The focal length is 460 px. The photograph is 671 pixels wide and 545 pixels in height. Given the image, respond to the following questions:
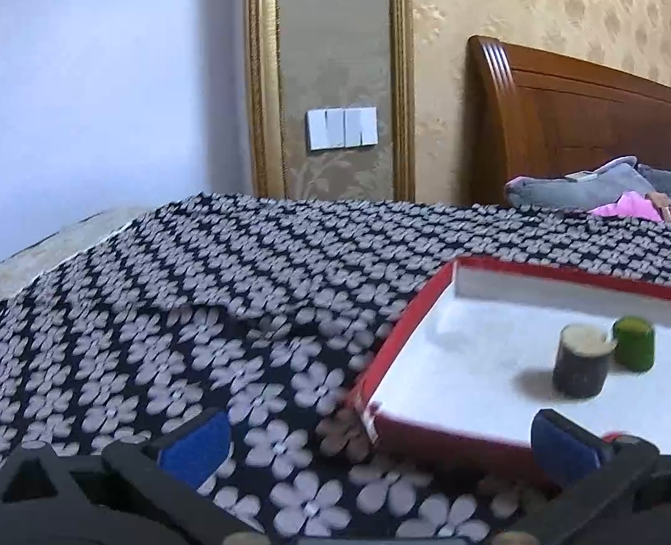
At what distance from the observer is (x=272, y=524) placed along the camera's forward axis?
0.18 metres

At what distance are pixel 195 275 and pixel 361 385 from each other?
294 mm

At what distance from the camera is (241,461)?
214mm

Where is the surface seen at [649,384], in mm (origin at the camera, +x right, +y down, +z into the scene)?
(197, 69, 234)

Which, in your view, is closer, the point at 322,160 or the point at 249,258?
the point at 249,258

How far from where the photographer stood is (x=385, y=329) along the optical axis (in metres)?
0.32

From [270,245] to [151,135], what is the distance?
0.55 m

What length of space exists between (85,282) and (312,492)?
38.5 cm

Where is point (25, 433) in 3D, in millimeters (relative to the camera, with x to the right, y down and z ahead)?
(-199, 96, 228)

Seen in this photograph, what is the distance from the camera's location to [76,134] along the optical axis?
803 millimetres

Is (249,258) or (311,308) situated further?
(249,258)

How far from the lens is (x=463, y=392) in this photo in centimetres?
25.4

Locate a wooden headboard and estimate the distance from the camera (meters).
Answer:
(581, 118), 1.270 meters

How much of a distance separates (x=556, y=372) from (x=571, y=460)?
16.8 cm

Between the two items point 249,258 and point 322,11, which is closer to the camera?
point 249,258

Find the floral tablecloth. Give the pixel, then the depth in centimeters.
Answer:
(181,309), 36.3 centimeters

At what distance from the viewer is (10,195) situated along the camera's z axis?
0.74 meters

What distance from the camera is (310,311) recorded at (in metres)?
0.33

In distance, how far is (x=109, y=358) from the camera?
316mm
